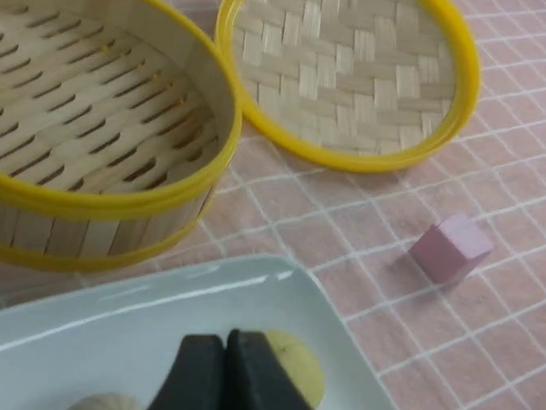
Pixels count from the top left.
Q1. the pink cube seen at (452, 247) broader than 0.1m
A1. No

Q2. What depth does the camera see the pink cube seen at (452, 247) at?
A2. 504mm

